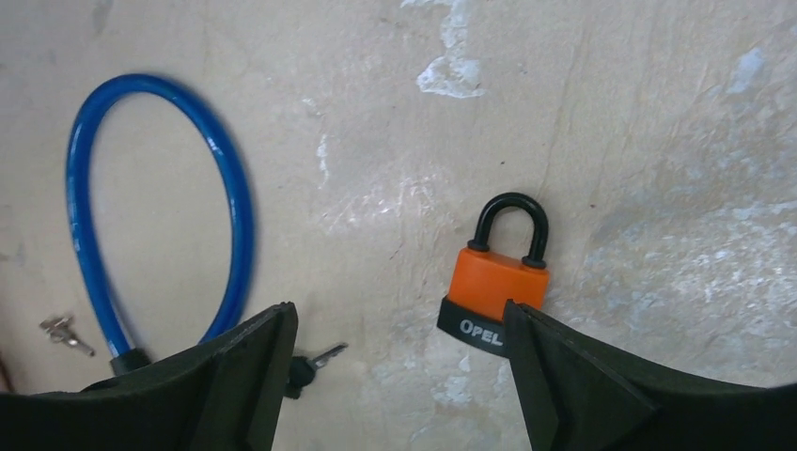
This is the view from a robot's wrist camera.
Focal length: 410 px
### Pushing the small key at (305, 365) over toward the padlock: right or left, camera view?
right

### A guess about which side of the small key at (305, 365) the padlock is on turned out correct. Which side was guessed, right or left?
right

